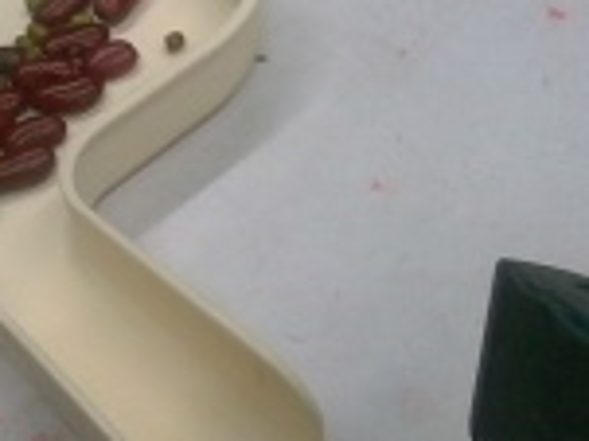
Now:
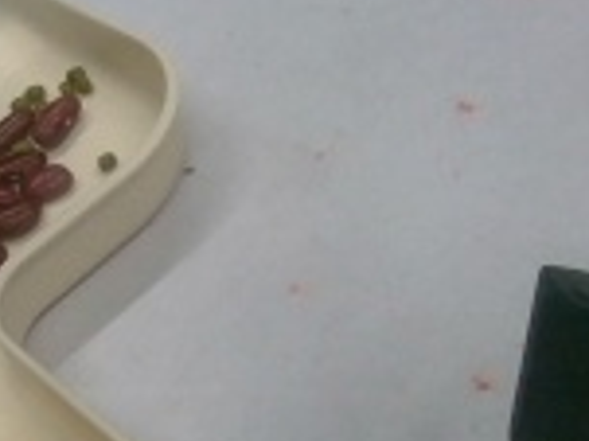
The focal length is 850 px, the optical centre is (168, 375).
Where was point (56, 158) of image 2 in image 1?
[120, 33]
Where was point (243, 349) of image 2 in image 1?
[324, 243]
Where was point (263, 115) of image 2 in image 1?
[342, 6]
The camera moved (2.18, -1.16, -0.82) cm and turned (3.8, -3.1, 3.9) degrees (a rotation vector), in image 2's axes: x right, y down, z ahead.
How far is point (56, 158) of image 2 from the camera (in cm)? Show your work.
Same point in image 1: (120, 33)
Lens distortion: small
Corrected for the turn = (120, 33) rotated by (-3.8, 3.1, -3.9) degrees = (146, 100)
Disparity in x = 146 − 56 = 90 px
Pixels from centre = 146 − 168 = -22 px
Depth = (focal length × move right − pixels from centre × move ahead) ÷ disparity = (850 × 2.18 − (-22) × (-0.82)) ÷ 90 = (1853 − 18.04) ÷ 90 = 1834.96 ÷ 90 = 20.4 cm
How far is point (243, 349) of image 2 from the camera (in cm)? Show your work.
Same point in image 1: (324, 243)
Lens distortion: small
Corrected for the turn = (324, 243) rotated by (-3.8, 3.1, -3.9) degrees = (363, 287)
Disparity in x = 363 − 243 = 120 px
Pixels from centre = 363 − 168 = 195 px
Depth = (focal length × move right − pixels from centre × move ahead) ÷ disparity = (850 × 2.18 − 195 × (-0.82)) ÷ 120 = (1853 − (-159.9)) ÷ 120 = 2012.9 ÷ 120 = 16.8 cm
